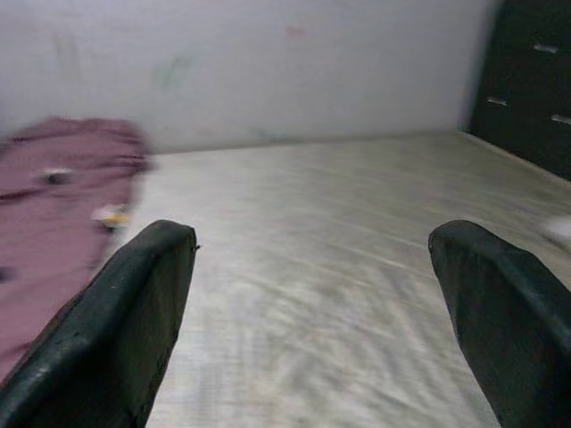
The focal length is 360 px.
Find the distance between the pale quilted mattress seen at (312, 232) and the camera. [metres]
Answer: ~0.827 metres
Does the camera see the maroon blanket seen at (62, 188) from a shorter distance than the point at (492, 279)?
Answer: no
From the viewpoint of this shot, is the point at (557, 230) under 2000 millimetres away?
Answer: yes
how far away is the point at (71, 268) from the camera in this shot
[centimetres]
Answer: ~69.9 centimetres
